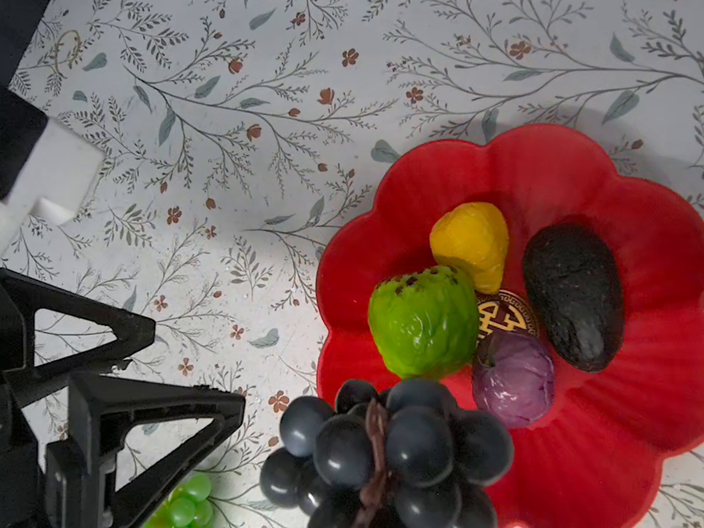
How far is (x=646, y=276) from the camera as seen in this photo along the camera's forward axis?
0.297 meters

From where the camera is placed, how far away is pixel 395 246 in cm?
34.7

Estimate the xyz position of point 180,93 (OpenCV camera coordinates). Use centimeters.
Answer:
(-17.2, -15.8, 47.5)

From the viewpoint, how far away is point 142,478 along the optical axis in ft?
0.580

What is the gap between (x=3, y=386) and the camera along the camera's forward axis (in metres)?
0.138

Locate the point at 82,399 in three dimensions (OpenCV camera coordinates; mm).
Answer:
(-83, 40, 141)

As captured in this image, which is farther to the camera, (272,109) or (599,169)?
(272,109)

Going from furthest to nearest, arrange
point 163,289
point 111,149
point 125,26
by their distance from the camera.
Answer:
point 125,26, point 111,149, point 163,289

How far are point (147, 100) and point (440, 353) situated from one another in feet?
1.285

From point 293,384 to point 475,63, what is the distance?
0.291m

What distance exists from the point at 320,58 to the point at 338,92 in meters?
0.040

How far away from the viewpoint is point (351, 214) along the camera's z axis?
0.391m

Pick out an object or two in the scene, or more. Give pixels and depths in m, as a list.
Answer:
- yellow pear (470, 242): 0.305 m
- green bumpy fruit (423, 321): 0.283 m
- red fruit bowl (646, 396): 0.279 m
- black avocado (575, 296): 0.278 m
- purple fruit (513, 378): 0.274 m

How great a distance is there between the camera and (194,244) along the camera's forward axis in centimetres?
42.5

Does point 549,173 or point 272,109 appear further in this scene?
point 272,109

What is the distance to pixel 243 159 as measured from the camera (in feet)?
1.425

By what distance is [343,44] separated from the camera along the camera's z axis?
0.436 metres

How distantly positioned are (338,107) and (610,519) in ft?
1.158
